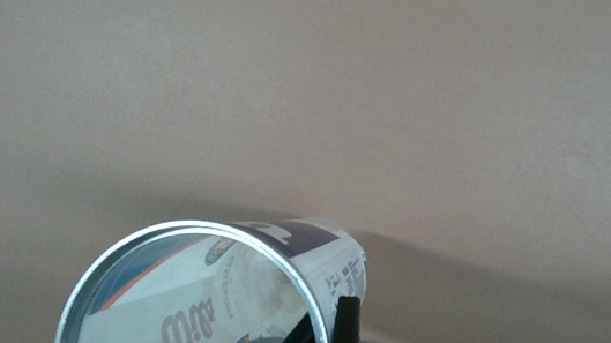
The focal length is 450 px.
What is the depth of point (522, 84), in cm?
34.9
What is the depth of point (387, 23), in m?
0.358
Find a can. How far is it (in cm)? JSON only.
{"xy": [214, 286], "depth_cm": 20.0}
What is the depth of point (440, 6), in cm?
35.5
